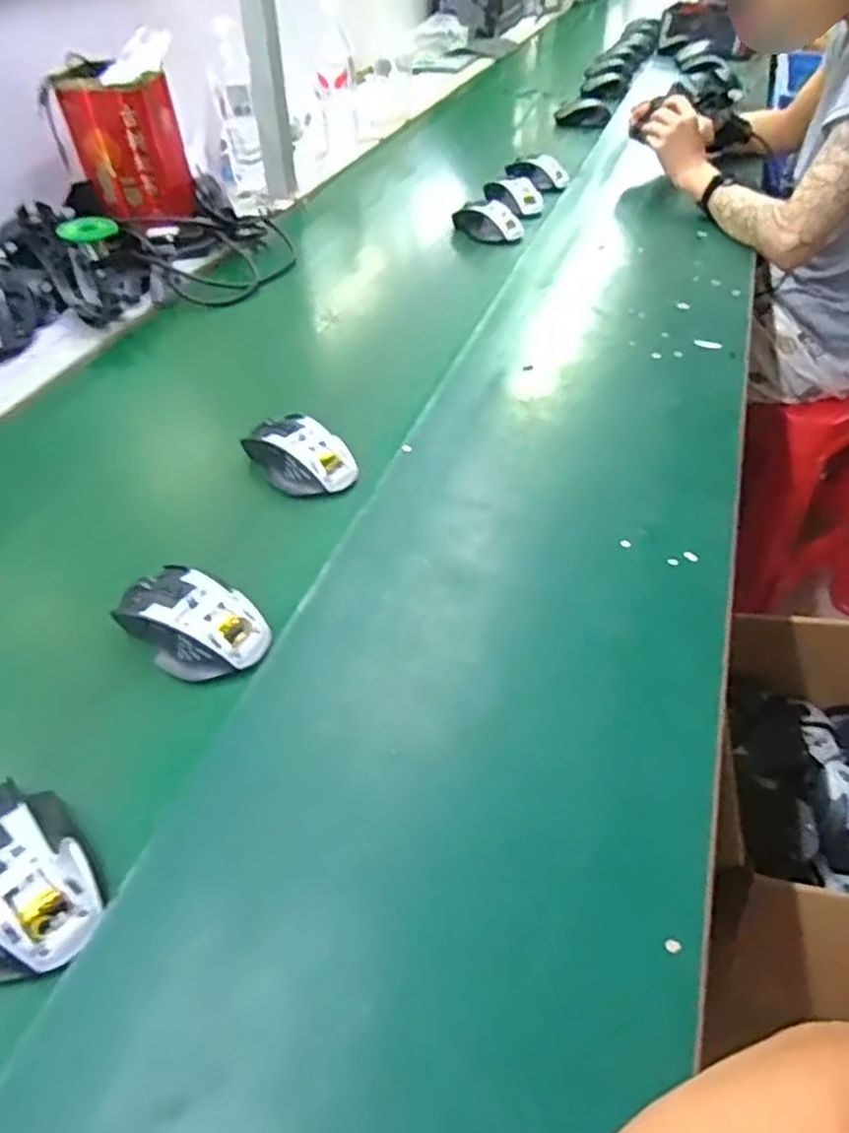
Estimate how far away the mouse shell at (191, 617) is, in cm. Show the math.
Edge pixels: (148, 576), (239, 673)
Physical span ≈ 9.3 cm
Apparent span = √((239 - 148)² + (673 - 576)²) = 133 px
Focal length ≈ 720 px
Depth = focal length × physical span / apparent span = 720 × 9.3 / 133 = 50.3 cm
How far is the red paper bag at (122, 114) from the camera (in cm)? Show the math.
Edge pixels: (142, 29), (175, 220)
Physical span ≈ 26.8 cm
Apparent span = √((175 - 142)² + (220 - 29)²) = 194 px
Depth = focal length × physical span / apparent span = 720 × 26.8 / 194 = 99.5 cm
